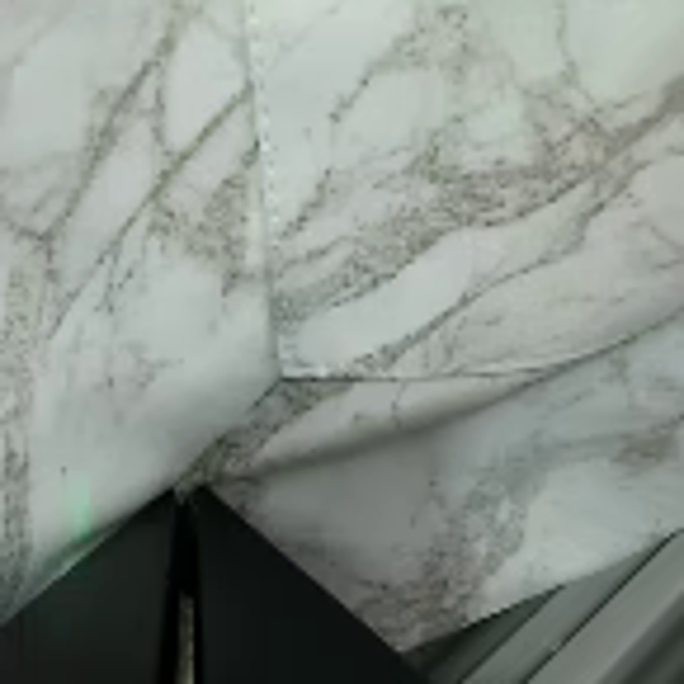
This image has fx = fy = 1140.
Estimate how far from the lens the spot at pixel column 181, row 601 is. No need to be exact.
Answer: Approx. 0.14 m
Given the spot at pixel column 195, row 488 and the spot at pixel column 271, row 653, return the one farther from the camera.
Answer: The spot at pixel column 195, row 488
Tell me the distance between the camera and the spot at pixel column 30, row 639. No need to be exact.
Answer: Approx. 0.11 m
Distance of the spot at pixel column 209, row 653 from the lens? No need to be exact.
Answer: Approx. 0.11 m
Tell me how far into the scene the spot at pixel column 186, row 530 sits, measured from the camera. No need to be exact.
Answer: Approx. 0.15 m
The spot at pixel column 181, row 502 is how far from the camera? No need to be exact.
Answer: Approx. 0.16 m
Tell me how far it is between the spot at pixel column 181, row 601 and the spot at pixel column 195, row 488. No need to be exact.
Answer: Approx. 0.02 m
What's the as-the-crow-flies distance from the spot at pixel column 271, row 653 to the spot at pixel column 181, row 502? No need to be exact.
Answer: Approx. 0.05 m
